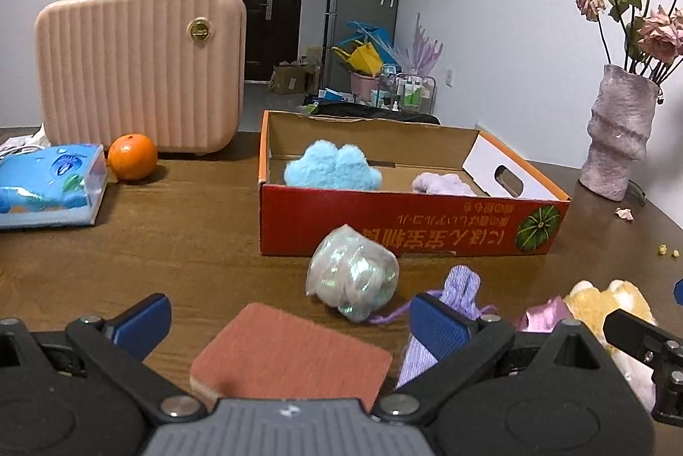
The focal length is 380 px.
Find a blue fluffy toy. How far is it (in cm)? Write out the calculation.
Location: (325, 166)
Endpoints: (289, 162), (371, 167)
Size in pixels = √((371 − 289)² + (167 − 162)²) = 82 px
Physical size ≈ 7.7 cm
Distance from the camera = focal length × physical size ÷ size in pixels = 380 × 7.7 ÷ 82 = 35.7 cm
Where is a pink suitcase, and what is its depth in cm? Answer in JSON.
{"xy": [141, 55], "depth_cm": 42.3}
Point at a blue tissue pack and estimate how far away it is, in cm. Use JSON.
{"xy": [55, 187], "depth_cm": 31.5}
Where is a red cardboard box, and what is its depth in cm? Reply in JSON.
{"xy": [517, 211], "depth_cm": 31.5}
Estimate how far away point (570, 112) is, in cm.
85.7
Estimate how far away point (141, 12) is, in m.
0.395
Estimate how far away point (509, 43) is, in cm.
116.9
